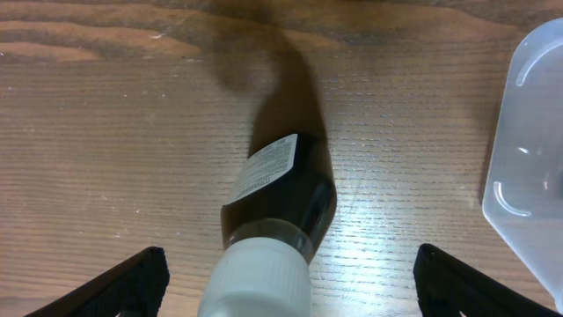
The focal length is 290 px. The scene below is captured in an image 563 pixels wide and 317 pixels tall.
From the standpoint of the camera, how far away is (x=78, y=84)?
0.169 meters

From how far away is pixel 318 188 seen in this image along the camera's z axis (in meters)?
0.111

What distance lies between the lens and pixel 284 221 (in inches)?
3.66

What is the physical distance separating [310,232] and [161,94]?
0.407 feet

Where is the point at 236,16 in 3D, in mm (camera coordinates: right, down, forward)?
(-25, -74, 147)

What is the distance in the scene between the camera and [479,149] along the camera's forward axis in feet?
0.527

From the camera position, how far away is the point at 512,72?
14.4cm

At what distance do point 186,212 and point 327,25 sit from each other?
0.481ft

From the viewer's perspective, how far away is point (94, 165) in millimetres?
189

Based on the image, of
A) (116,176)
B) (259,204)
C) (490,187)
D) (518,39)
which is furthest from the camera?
(116,176)

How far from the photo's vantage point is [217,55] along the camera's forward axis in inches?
6.12

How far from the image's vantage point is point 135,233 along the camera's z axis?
0.207m

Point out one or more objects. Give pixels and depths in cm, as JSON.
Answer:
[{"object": "white cap", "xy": [259, 277], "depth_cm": 7.0}, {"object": "small dark bottle", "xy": [281, 190], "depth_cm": 10.3}]

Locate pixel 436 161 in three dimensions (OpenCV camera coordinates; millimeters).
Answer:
(89, 1, 166)

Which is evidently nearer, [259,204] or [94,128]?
[259,204]

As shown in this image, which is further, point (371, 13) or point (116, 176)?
point (116, 176)

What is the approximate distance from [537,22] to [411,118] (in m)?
0.070

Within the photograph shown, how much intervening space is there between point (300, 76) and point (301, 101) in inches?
0.55
